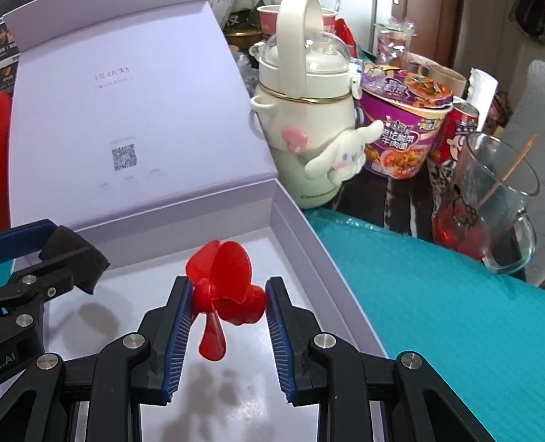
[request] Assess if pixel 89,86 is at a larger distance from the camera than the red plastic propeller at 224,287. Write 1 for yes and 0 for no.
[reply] 1
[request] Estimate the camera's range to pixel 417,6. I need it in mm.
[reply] 2406 mm
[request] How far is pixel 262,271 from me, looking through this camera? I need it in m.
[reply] 0.230 m
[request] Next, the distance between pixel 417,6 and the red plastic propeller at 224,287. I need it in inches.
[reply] 149.6 in
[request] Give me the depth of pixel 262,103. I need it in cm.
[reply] 22.1 cm
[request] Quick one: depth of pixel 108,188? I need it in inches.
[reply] 7.5 in
